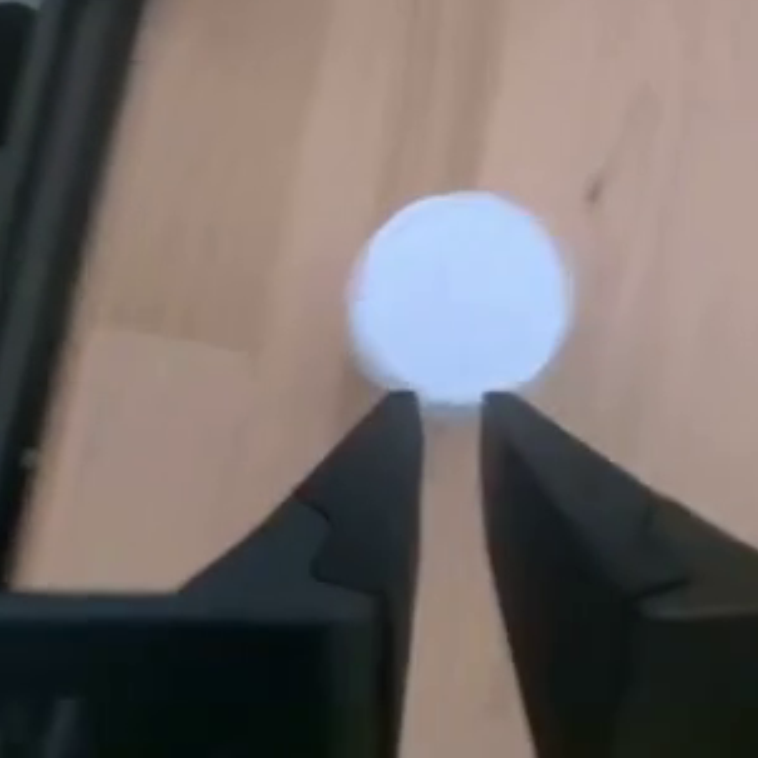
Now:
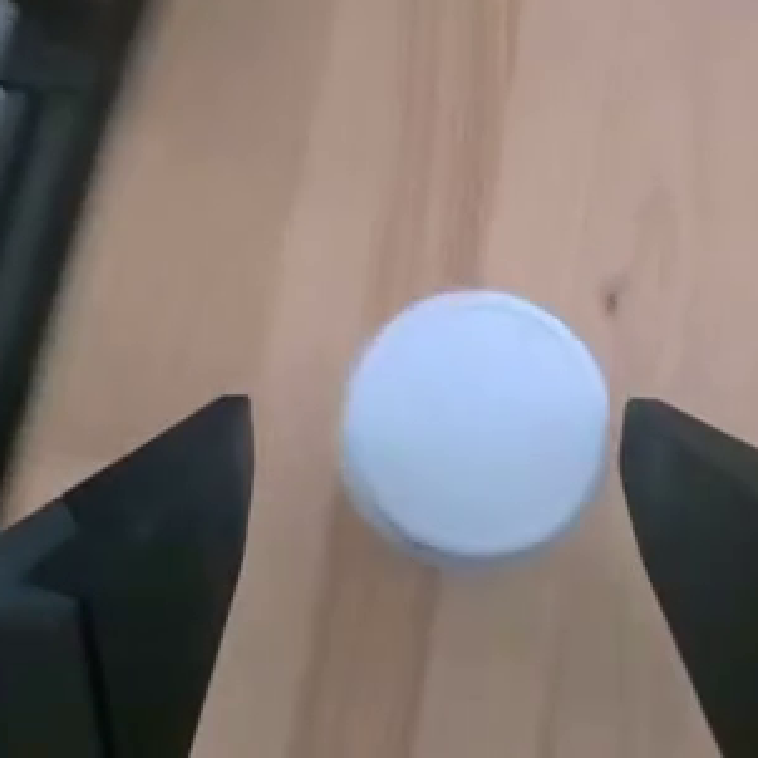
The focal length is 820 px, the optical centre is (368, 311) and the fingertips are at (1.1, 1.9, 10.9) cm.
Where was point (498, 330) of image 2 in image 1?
[484, 232]
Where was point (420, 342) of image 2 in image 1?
[423, 239]
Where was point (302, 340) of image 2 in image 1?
[317, 230]
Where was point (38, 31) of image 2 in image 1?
out of view
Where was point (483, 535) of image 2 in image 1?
[466, 392]
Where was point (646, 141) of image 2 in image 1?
[636, 45]
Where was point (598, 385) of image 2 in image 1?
[563, 283]
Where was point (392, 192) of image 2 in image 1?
[401, 94]
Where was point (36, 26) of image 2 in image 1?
out of view
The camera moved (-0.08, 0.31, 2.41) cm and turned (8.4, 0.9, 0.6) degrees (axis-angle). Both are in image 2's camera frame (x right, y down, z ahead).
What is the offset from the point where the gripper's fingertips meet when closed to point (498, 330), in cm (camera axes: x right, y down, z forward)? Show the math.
Same point in image 1: (484, 232)
Lens distortion: small
With the camera's turn undone = (484, 232) rotated by (-8.4, -0.9, -0.6) degrees = (470, 351)
Disparity in x = 470 - 498 = -28 px
Pixels from centre = 470 - 368 = 102 px
Depth = (focal length * move right - pixels from centre * move ahead) / disparity = (820 * (-0.08) - 102 * 2.41) / (-28) = (-65.6 - 245.82) / (-28) = -311.42 / (-28) = 11.1 cm
Right of the camera = (x - centre x) * depth / focal length = (498 - 368) * 11.1 / 820 = 1.8 cm
Down from the camera = (y - centre y) * depth / focal length = (330 - 311) * 11.1 / 820 = 0.3 cm
From the fingertips = (right, down, depth) - fingertips = (1.8, 0.3, 11.1) - (1.1, 1.9, 10.9) = (0.7, -1.6, 0.2) cm
Would closing now pinch that exact spot? maybe
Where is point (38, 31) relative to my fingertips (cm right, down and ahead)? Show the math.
Same point in image 1: out of view, so can't triangulate
Estimated depth ~ 19.9 cm
Right of the camera = (x - centre x) * depth / focal length = (38 - 368) * 19.9 / 820 = -8.0 cm
Down from the camera = (y - centre y) * depth / focal length = (31 - 311) * 19.9 / 820 = -6.8 cm
From the fingertips = (right, down, depth) - fingertips = (-8.0, -6.8, 19.9) - (1.1, 1.9, 10.9) = (-9.1, -8.7, 9.0) cm
Would closing now pinch that exact spot? no
